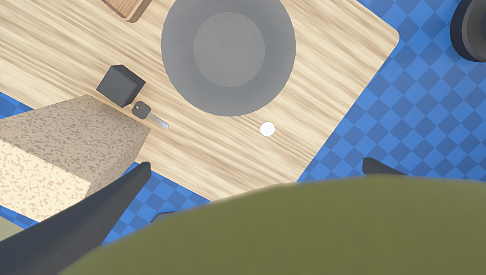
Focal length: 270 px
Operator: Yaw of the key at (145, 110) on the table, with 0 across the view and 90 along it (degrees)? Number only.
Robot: 36
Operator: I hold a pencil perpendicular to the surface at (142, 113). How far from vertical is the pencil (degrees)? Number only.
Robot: 0
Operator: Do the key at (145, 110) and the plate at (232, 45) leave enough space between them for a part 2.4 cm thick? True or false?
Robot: true
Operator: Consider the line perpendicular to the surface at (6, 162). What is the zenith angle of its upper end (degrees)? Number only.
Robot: 0
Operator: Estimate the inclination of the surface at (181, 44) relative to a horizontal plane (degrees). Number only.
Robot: 29
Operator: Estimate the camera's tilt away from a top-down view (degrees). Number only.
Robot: 18
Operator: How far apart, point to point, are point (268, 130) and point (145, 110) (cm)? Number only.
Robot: 15.7
